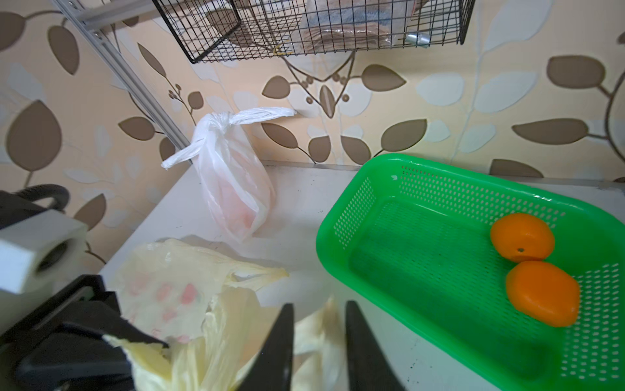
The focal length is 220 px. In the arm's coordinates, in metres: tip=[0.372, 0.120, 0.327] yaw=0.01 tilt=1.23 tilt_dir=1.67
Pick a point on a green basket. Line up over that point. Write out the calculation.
Green basket: pixel (404, 245)
Where the gripper would land: (370, 385)
Gap right in the picture: about 0.097 m
Gap up in the picture: about 0.196 m
Picture right, in the arm's axes = (cos(yaw), sin(yaw)) = (cos(0.01), sin(0.01)) = (1.000, 0.010)
Picture up, in the arm's axes = (-sin(yaw), cos(yaw)) = (-0.010, 1.000)
Move = gap right * picture right + gap up * picture up = 0.097 * (1.000, 0.010) + 0.196 * (-0.010, 1.000) = (0.095, 0.197) m
New position = tip + move = (0.372, 0.120) + (0.095, 0.197) = (0.467, 0.317) m
Length of the move = sqrt(0.095^2 + 0.197^2) = 0.219 m
Lined up to begin with (within 0.02 m)? 0.219 >= 0.02, so no
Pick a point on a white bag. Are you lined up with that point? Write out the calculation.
White bag: pixel (237, 189)
Where the gripper would land: (370, 385)
Gap right in the picture: about -0.221 m
Gap up in the picture: about 0.290 m
Picture right, in the arm's axes = (cos(yaw), sin(yaw)) = (cos(0.01), sin(0.01)) = (1.000, 0.010)
Picture up, in the arm's axes = (-sin(yaw), cos(yaw)) = (-0.010, 1.000)
Move = gap right * picture right + gap up * picture up = -0.221 * (1.000, 0.010) + 0.290 * (-0.010, 1.000) = (-0.224, 0.288) m
New position = tip + move = (0.372, 0.120) + (-0.224, 0.288) = (0.148, 0.408) m
Length of the move = sqrt((-0.224)^2 + 0.288^2) = 0.365 m
Lined up (within 0.02 m)? 0.365 >= 0.02, so no
